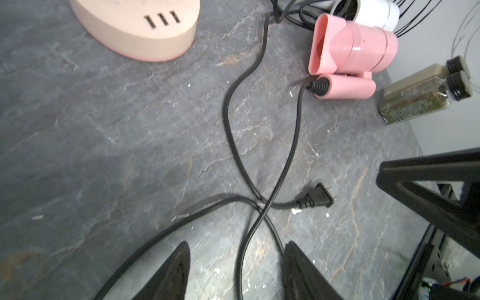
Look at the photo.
Euclidean distance to the black plug at (x=319, y=197) from fingertips (centimeters)	14.7
end effector aim correction toward the round beige plastic socket hub (centimeters; count right and down as positive)	[-7.6, -11.0]
the round beige plastic socket hub depth along approach from the fingertips (centimeters)	10.6
